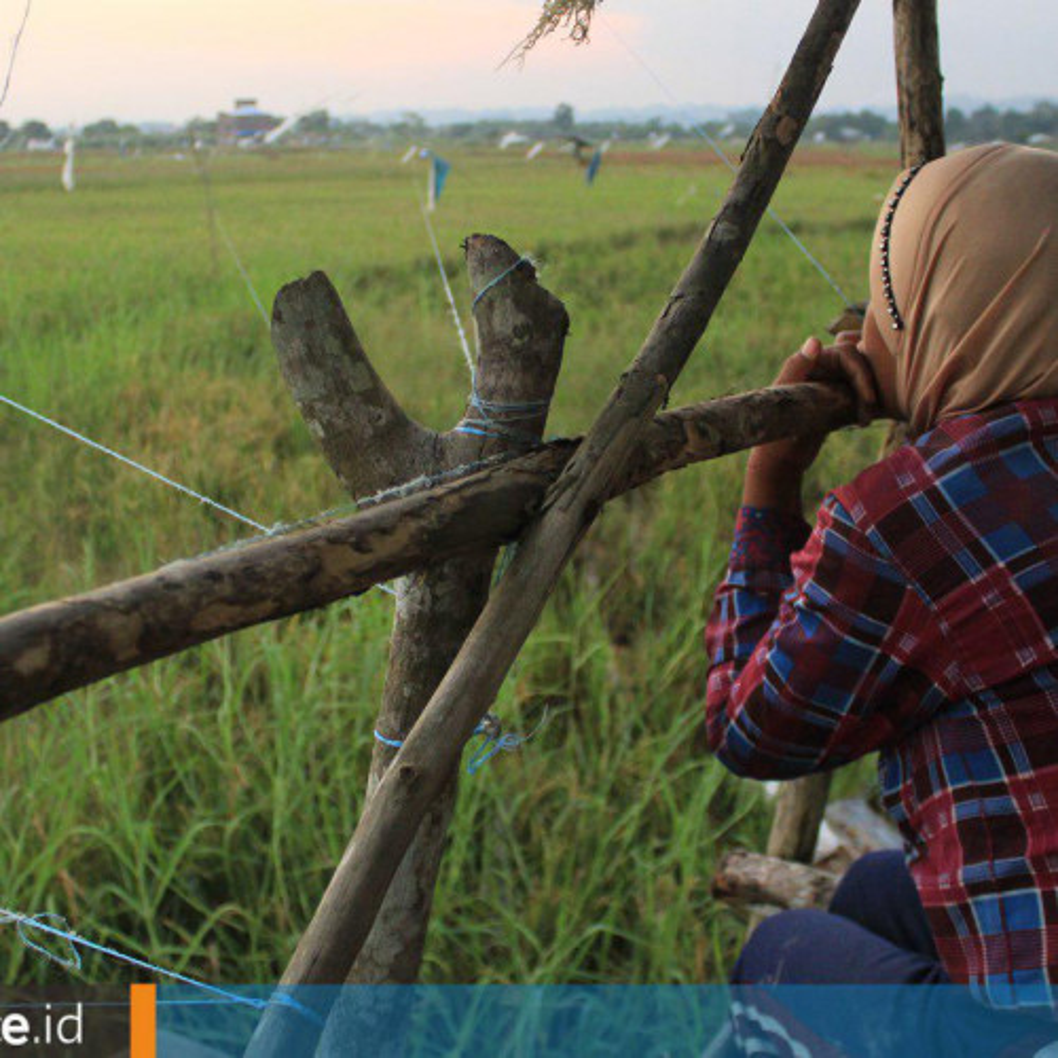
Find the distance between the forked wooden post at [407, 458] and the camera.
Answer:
1.266m
